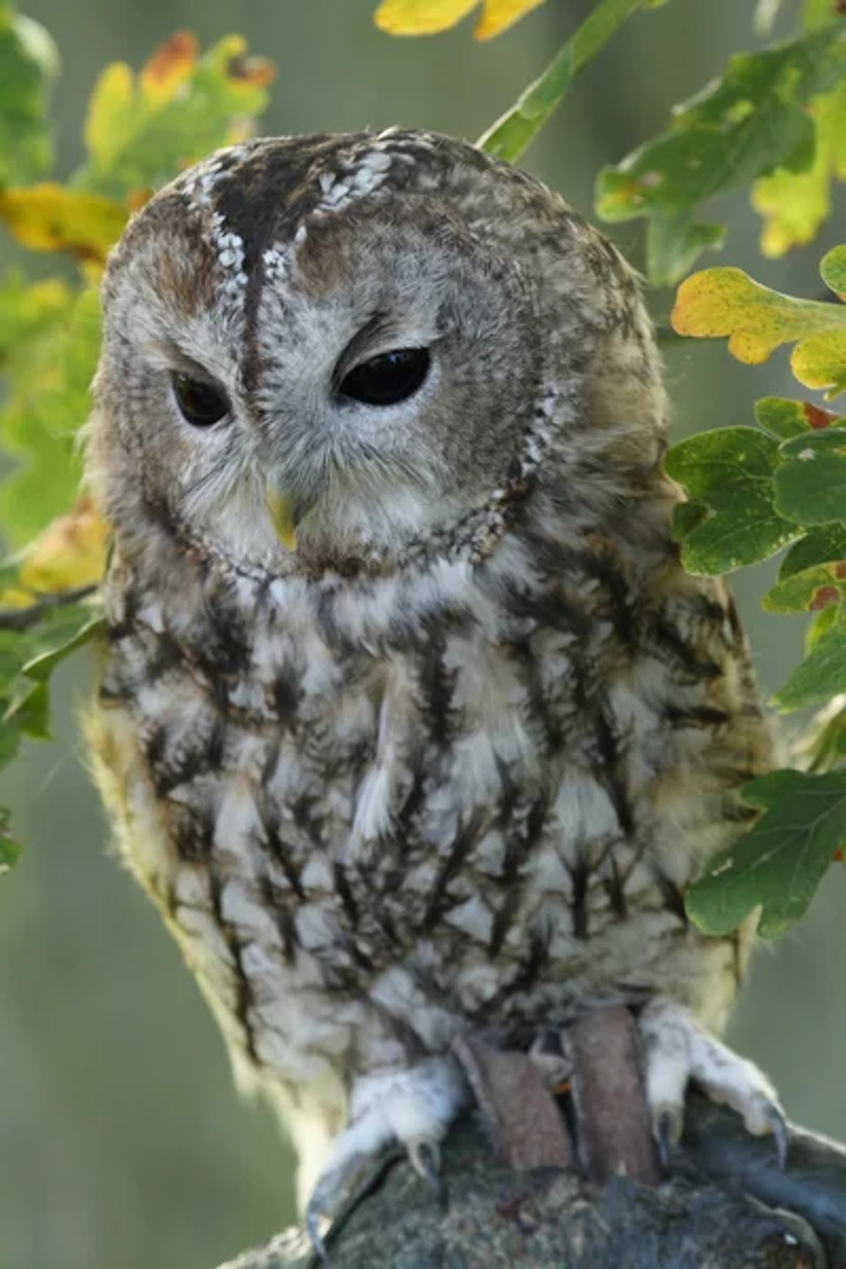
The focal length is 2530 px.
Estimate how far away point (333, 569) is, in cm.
62.4
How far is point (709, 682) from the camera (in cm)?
65.6
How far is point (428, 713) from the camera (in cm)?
63.5
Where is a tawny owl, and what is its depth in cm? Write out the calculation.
Position in the image: (411, 637)
Endpoints: (318, 138), (445, 1128)
Apparent size = √((445 - 318)² + (1128 - 138)²) = 998 px
True size ≈ 25.0 cm
Distance = focal length · true size / apparent size = 2530 · 25.0 / 998 = 63.4 cm
